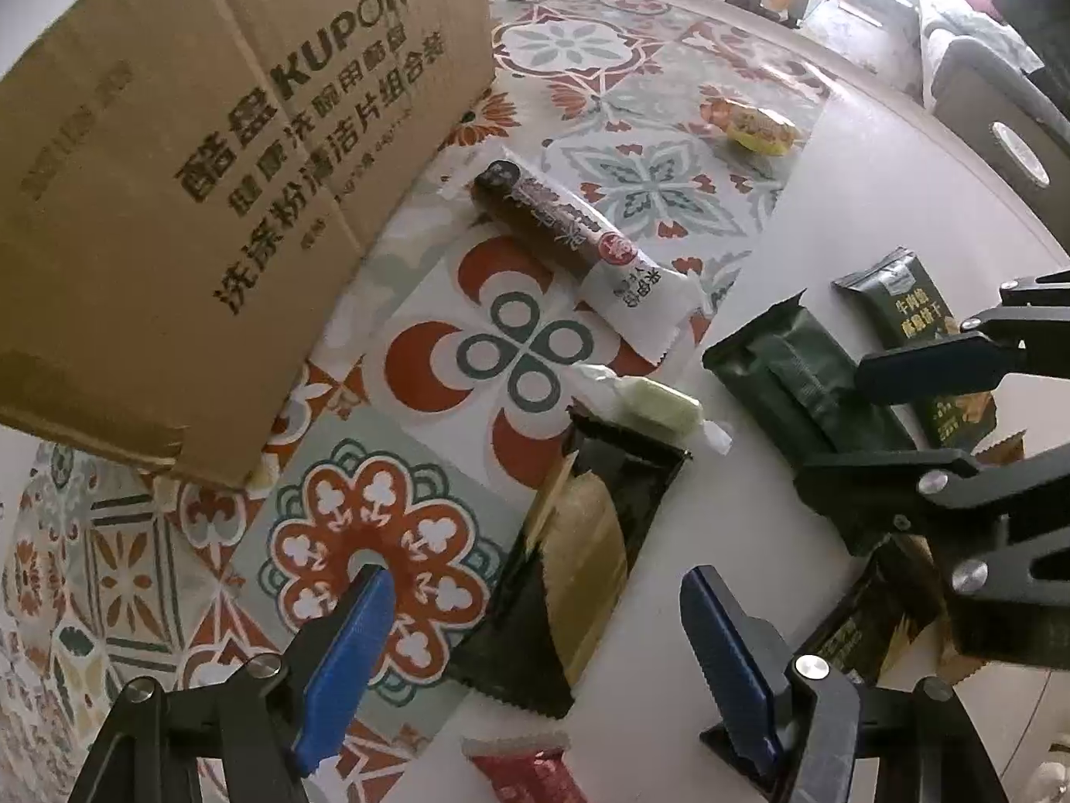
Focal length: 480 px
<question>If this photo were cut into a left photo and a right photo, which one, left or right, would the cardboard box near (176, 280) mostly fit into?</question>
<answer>Left</answer>
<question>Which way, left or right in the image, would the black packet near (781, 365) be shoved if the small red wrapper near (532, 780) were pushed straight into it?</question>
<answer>Right</answer>
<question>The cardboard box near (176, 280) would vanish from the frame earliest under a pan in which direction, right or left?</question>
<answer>Right</answer>
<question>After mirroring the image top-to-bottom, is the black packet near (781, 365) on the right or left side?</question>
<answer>Right</answer>
